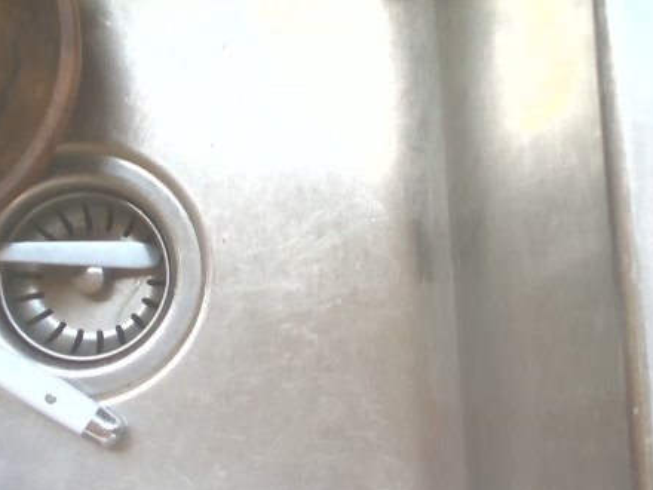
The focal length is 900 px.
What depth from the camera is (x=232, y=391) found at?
1.297ft

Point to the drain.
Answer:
[91, 272]

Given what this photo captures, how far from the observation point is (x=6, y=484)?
15.36 inches

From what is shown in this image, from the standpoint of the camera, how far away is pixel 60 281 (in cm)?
40.4

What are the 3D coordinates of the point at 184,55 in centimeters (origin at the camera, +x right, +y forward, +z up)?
(-6.4, 40.5, 8.5)

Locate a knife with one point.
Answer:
(23, 377)

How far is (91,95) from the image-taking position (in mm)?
403

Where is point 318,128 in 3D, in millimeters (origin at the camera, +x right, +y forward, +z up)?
(-4, 405, 52)

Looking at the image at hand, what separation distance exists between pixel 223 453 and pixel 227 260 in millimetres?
85

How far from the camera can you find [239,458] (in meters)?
0.393

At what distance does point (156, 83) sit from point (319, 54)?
0.074 meters

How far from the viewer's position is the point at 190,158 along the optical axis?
40.2 cm

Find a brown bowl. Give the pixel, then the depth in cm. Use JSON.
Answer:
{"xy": [9, 110], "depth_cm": 39.4}

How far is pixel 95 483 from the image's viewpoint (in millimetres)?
391

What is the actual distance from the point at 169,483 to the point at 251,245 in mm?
110

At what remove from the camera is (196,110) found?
40.4 cm

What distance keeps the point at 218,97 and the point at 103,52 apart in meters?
0.055
